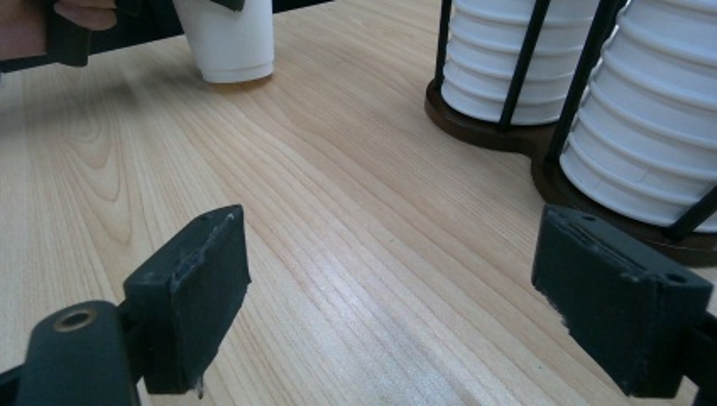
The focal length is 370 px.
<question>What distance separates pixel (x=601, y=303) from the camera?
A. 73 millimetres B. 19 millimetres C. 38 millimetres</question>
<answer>A.</answer>
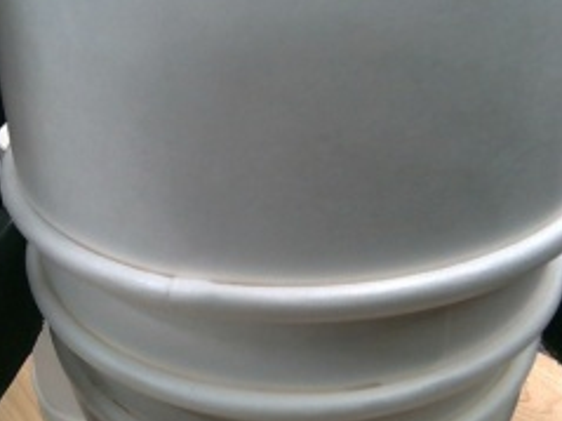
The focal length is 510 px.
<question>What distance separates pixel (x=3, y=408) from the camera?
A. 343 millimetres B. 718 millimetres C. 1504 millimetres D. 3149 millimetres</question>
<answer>A.</answer>
